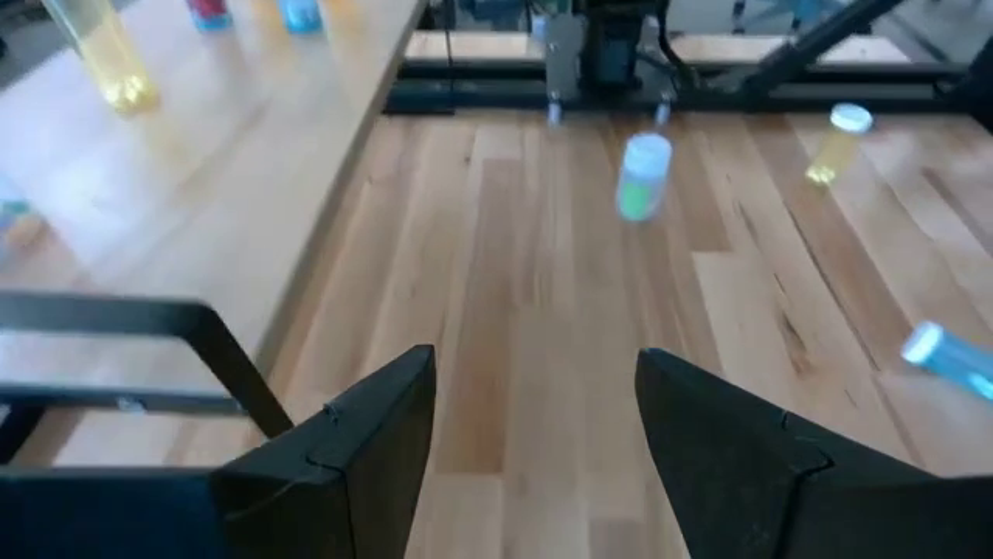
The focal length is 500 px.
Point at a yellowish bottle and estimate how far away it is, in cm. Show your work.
Location: (98, 45)
Endpoints: (85, 62), (126, 34)
Apparent size = √((126 - 85)² + (62 - 34)²) = 50 px
Real size ≈ 2.2 cm
Distance from the camera = focal length × real size / apparent size = 500 × 2.2 / 50 = 22.0 cm
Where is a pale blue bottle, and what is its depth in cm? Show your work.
Location: (939, 351)
Endpoints: (946, 377), (963, 340)
Apparent size = √((963 - 946)² + (377 - 340)²) = 41 px
Real size ≈ 2.3 cm
Distance from the camera = focal length × real size / apparent size = 500 × 2.3 / 41 = 28.0 cm
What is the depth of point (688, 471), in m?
0.084
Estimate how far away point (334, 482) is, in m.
0.055
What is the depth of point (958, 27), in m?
2.434
